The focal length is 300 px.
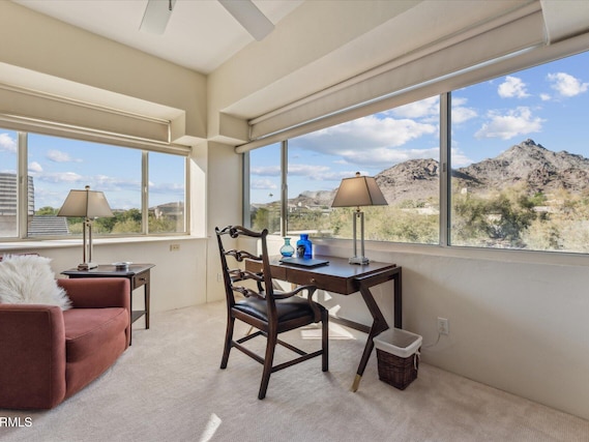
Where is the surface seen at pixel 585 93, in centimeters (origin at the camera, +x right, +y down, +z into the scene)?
(169, -74, 177)

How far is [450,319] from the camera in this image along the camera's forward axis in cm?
215

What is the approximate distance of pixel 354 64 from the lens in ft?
8.20

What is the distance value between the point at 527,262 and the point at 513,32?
55.8 inches

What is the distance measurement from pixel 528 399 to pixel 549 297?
635 millimetres

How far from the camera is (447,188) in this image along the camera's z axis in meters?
2.28

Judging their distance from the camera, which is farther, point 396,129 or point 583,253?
point 396,129

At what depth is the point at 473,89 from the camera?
2.16m

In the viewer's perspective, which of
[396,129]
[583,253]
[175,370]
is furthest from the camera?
[396,129]

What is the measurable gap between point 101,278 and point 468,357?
283cm

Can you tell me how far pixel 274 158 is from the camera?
3756mm

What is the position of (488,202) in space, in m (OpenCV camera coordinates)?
(1.35, -0.13, 2.11)

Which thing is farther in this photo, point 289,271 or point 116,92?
point 116,92

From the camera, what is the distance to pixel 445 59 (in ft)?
7.04

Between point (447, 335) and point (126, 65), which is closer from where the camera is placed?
point (447, 335)

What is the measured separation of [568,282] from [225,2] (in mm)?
2476

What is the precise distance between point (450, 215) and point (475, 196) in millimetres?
214

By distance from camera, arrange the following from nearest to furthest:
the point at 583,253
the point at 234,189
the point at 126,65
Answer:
1. the point at 583,253
2. the point at 126,65
3. the point at 234,189

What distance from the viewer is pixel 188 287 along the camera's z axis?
3720 mm

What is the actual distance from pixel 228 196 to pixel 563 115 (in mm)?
3388

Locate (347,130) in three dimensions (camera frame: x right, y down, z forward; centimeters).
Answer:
(52, -88, 295)

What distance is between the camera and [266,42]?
9.50 feet

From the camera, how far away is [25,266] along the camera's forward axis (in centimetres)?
210
